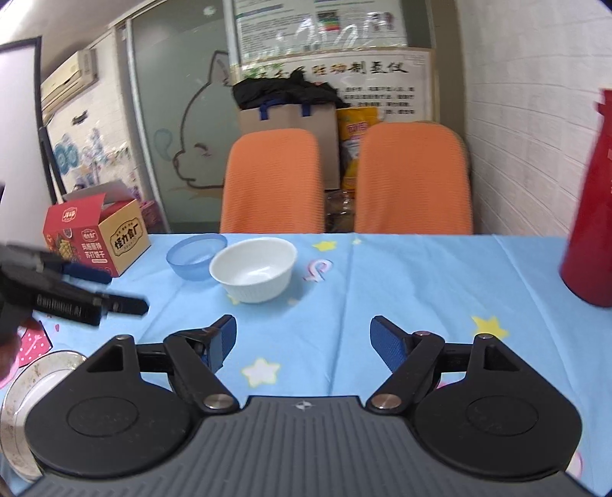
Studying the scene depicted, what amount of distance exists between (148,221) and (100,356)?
1.816 meters

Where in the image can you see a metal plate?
(29, 401)

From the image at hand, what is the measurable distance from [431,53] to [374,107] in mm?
382

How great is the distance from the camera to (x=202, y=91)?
1.287m

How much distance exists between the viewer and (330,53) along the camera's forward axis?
1.054 metres

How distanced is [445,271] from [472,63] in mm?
1021

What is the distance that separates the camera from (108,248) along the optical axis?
41.5 centimetres

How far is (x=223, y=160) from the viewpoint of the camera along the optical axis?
57.95 inches

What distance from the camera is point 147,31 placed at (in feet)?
3.679

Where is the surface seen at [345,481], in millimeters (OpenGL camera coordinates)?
(6, -38, -34)

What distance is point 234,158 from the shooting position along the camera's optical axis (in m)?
0.923

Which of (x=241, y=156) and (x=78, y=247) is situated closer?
(x=78, y=247)

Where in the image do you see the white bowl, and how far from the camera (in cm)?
(253, 268), 40.6 cm

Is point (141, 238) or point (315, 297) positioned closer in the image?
point (315, 297)

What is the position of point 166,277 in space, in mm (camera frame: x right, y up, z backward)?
(-225, -46, -422)

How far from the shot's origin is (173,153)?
151.3cm

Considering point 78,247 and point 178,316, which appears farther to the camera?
point 78,247

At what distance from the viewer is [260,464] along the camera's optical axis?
0.038 metres

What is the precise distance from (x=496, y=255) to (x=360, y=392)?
30.9cm
